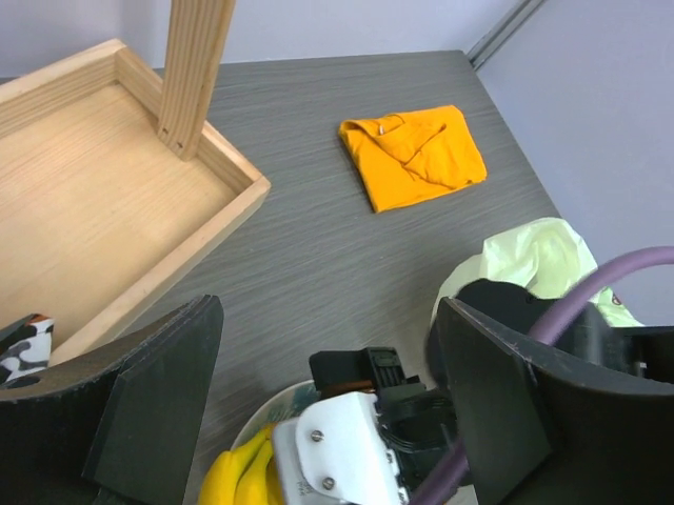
The camera sees the wooden tray located at (x=96, y=201) at a depth of 424 millimeters.
In the depth comparison of the spot at pixel (x=498, y=113) and the spot at pixel (x=415, y=314), the closer one is the spot at pixel (x=415, y=314).
Of the spot at pixel (x=377, y=45) and the spot at pixel (x=121, y=438), the one nearer the lens is the spot at pixel (x=121, y=438).
